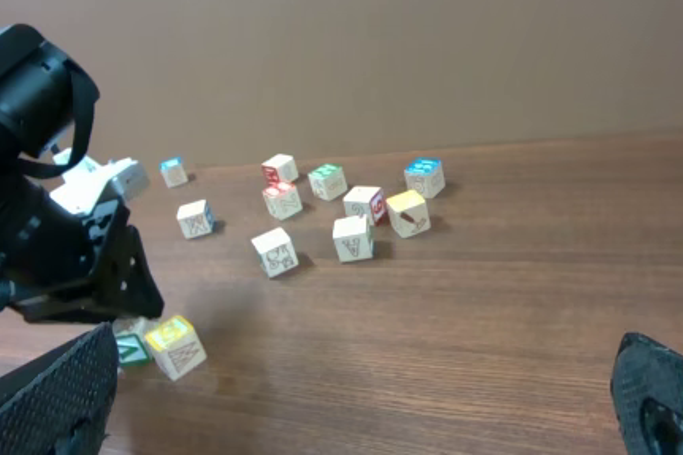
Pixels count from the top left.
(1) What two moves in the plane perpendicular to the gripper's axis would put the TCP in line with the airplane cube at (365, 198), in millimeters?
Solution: It's 3 millimetres left and 164 millimetres down in the gripper's frame.
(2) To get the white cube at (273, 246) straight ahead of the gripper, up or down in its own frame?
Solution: In the gripper's own frame, pointing straight at the white cube at (273, 246) requires the gripper to move down.
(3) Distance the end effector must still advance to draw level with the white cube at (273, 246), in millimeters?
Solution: It's 314 millimetres.
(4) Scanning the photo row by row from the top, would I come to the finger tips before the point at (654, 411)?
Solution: Yes.
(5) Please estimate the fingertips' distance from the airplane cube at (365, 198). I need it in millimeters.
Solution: Around 406 millimetres to the airplane cube at (365, 198).
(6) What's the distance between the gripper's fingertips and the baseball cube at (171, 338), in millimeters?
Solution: Roughly 320 millimetres.
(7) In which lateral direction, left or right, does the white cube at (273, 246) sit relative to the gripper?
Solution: Left, I think.
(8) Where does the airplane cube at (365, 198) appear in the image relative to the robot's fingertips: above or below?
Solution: The airplane cube at (365, 198) appears above the robot's fingertips in the image.
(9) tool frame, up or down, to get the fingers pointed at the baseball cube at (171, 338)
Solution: It's down.
